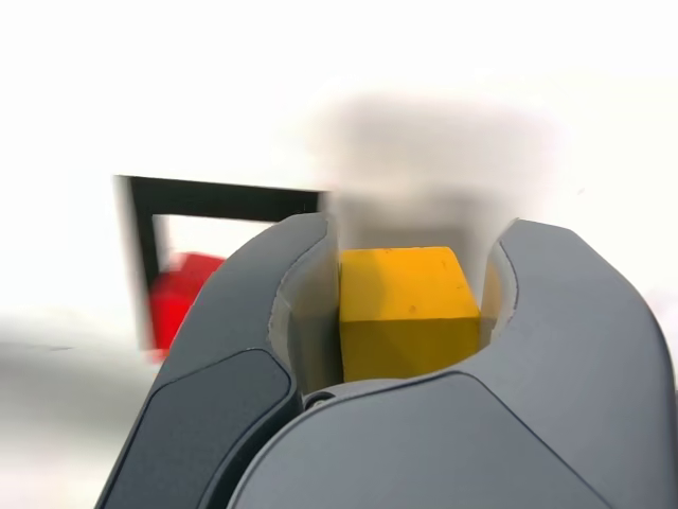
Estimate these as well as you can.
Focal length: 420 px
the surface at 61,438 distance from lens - 280 millimetres
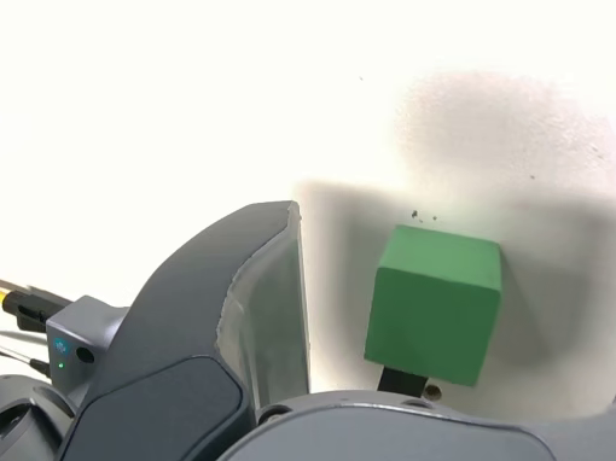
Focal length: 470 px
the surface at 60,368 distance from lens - 251 millimetres
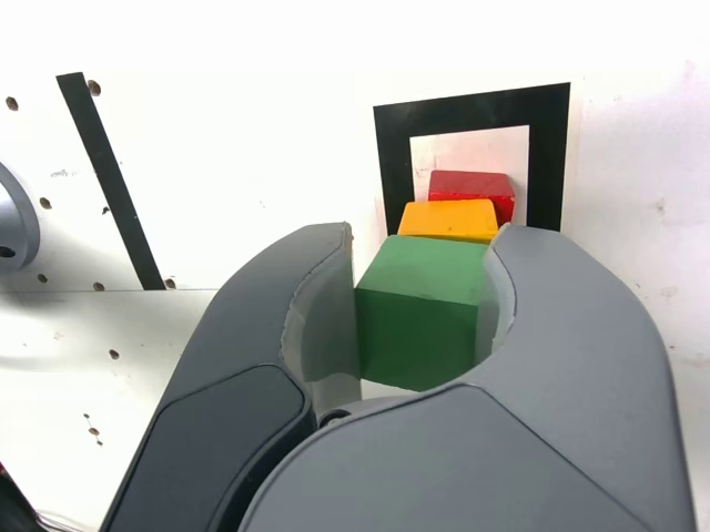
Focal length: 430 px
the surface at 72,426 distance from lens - 427 millimetres
